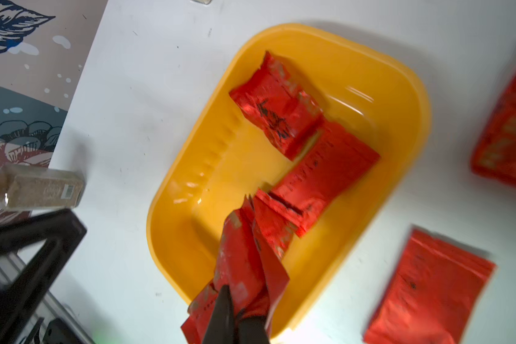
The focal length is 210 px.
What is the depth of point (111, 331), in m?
0.291
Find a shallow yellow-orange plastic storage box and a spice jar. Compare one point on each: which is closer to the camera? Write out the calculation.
Shallow yellow-orange plastic storage box: pixel (369, 93), depth: about 18.1 cm
Spice jar: pixel (21, 187), depth: about 26.5 cm
Compare the depths: 18.1 < 26.5
Closer to the camera: shallow yellow-orange plastic storage box
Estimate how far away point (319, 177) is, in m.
0.185
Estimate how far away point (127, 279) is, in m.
0.290
